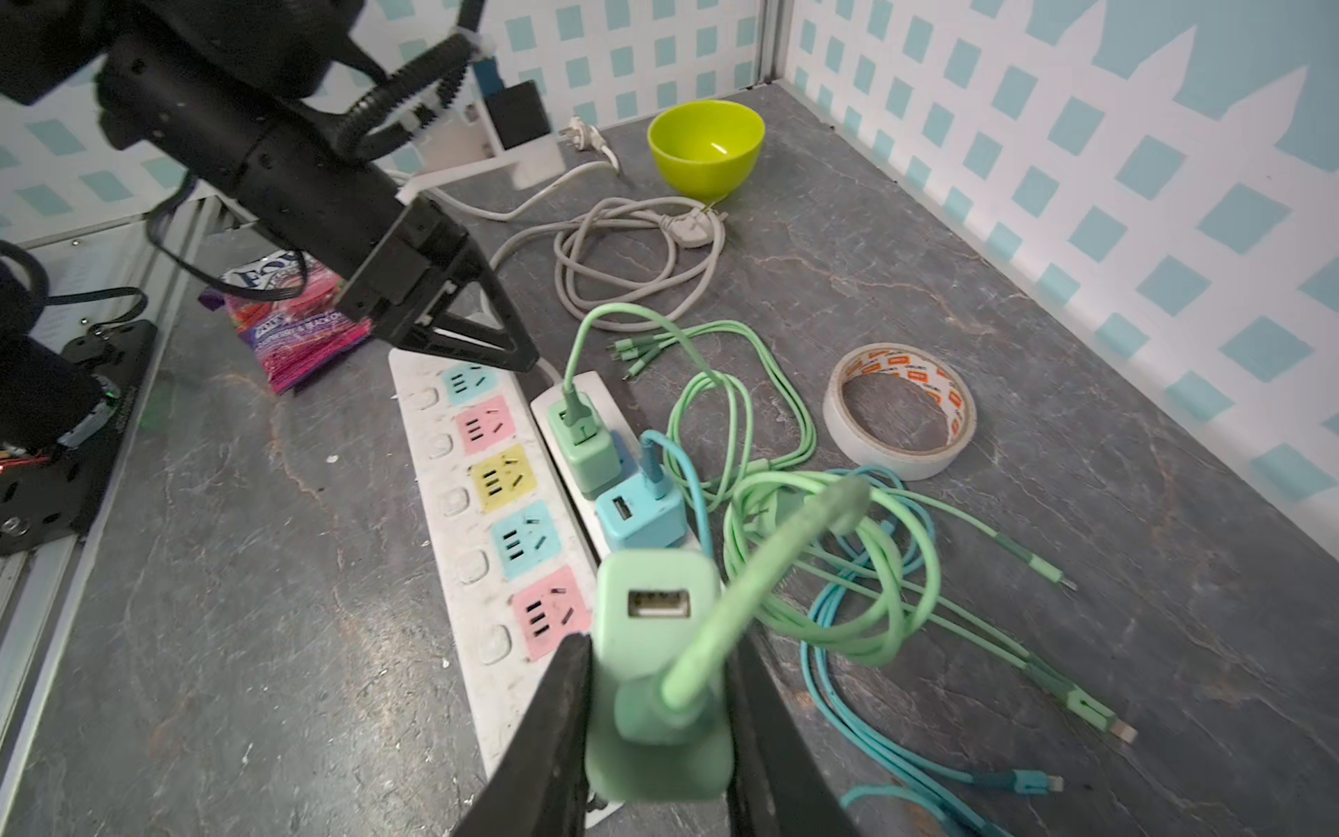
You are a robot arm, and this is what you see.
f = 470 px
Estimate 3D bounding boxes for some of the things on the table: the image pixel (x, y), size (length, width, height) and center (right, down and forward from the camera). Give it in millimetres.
masking tape roll: [938, 379], [97, 92, 23], [155, -4, 324] mm

